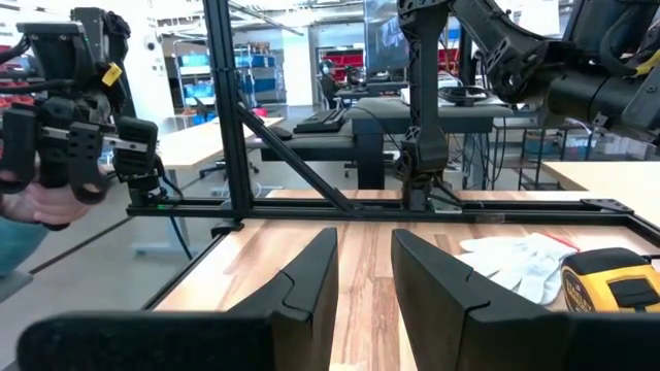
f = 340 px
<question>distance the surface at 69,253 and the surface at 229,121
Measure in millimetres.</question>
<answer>2265 mm</answer>
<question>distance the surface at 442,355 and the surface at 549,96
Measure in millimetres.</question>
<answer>385 mm</answer>
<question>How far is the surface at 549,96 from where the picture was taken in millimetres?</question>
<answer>361 mm</answer>
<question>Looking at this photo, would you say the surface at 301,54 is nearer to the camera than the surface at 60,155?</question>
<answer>no</answer>
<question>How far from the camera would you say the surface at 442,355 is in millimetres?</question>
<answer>68 mm</answer>
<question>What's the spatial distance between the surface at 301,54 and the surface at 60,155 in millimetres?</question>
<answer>4052 mm</answer>
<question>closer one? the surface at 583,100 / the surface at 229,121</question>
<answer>the surface at 583,100</answer>
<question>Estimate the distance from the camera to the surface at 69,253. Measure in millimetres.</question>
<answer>2186 mm</answer>
